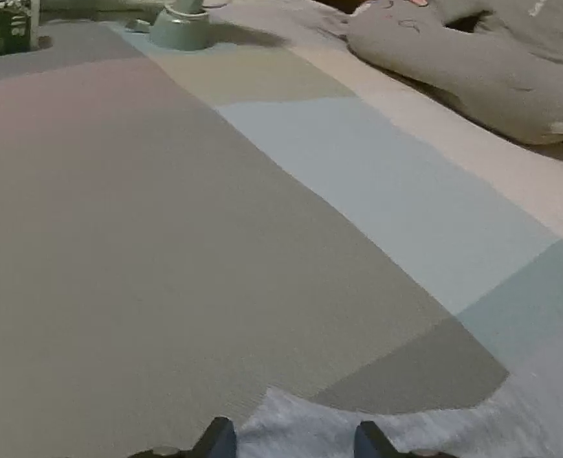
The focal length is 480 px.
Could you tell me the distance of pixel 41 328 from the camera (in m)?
0.176

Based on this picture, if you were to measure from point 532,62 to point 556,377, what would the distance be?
42.2 centimetres

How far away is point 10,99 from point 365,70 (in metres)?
0.388

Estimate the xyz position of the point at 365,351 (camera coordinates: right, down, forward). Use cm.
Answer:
(3.7, 5.3, 20.3)

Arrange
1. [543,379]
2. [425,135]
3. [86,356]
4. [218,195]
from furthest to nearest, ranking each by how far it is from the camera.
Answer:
[425,135]
[218,195]
[543,379]
[86,356]

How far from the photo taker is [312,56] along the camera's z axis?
551mm

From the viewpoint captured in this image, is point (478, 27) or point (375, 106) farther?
point (478, 27)

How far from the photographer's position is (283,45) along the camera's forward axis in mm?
562

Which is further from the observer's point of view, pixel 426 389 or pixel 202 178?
pixel 202 178

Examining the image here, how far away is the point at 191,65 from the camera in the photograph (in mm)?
442

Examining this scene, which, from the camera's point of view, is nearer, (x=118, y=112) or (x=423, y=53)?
(x=118, y=112)

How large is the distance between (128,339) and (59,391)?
36mm

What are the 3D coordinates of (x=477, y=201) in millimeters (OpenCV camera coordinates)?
(149, -25, 350)

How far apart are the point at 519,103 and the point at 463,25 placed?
19.9 cm

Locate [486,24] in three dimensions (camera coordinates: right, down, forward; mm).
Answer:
(265, -283, 562)

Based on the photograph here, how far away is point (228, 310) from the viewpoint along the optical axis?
0.675 feet

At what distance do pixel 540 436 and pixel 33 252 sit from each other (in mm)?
239

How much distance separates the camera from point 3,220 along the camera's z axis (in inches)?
8.71

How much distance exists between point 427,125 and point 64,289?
14.73 inches

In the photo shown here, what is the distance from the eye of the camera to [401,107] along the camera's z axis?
479 mm

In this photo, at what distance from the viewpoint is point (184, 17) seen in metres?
0.476

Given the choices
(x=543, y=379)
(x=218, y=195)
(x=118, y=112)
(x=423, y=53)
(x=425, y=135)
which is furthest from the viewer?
(x=423, y=53)

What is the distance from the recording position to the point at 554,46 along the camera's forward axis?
49.5 cm
